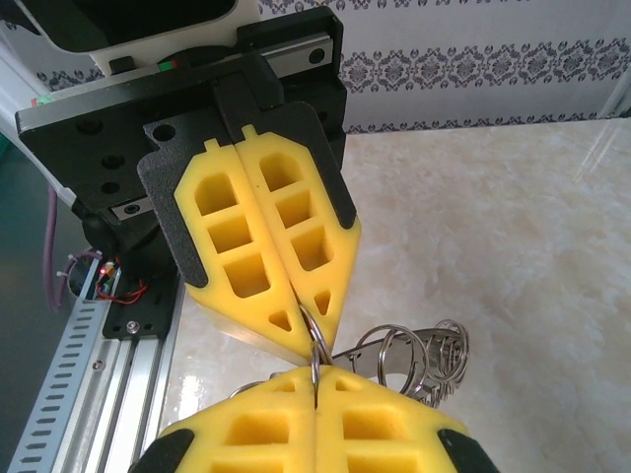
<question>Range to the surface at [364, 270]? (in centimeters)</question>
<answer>46.9 centimeters</answer>
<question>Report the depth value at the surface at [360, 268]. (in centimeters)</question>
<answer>47.2 centimeters</answer>
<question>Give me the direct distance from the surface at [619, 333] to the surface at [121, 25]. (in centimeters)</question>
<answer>50.5 centimeters</answer>
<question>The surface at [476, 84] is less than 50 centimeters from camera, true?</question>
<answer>No</answer>
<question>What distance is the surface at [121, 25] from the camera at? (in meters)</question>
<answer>0.101 meters</answer>
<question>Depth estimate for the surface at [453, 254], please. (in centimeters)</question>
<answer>47.9 centimeters</answer>
